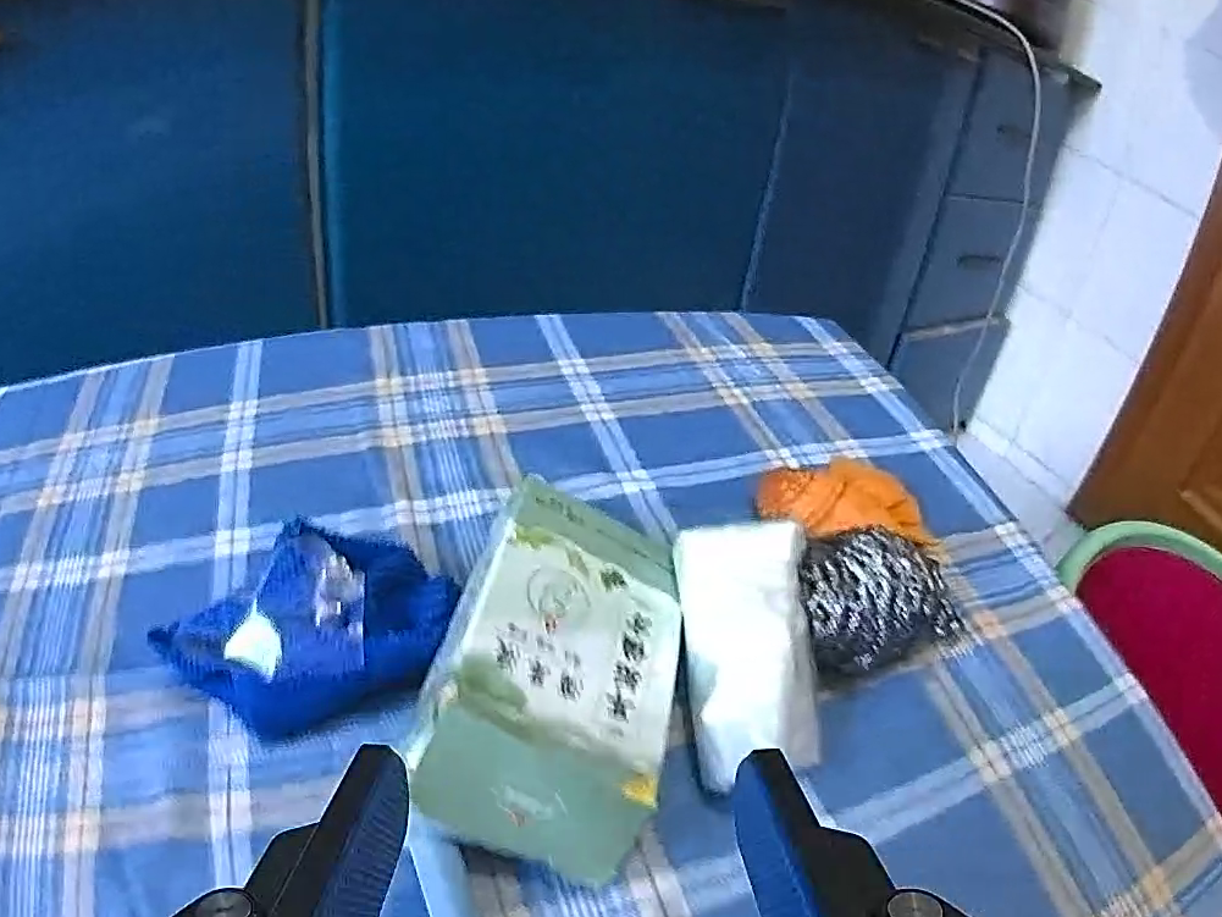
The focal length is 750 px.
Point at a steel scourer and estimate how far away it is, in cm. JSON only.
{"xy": [877, 595], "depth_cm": 20.6}
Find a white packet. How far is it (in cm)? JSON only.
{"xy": [748, 650], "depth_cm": 18.6}
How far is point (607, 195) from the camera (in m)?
0.62
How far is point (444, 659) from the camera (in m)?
0.18
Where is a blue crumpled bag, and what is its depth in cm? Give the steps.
Position in the image: (315, 625)
Endpoints: (266, 569), (372, 704)
Size in pixels = √((372 − 266)² + (704 − 569)²) = 172 px
Actual size ≈ 4.7 cm
Distance = focal length × actual size ÷ size in pixels = 750 × 4.7 ÷ 172 = 20.5 cm
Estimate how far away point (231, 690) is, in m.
0.19
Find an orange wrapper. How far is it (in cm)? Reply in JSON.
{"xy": [840, 497], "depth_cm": 25.5}
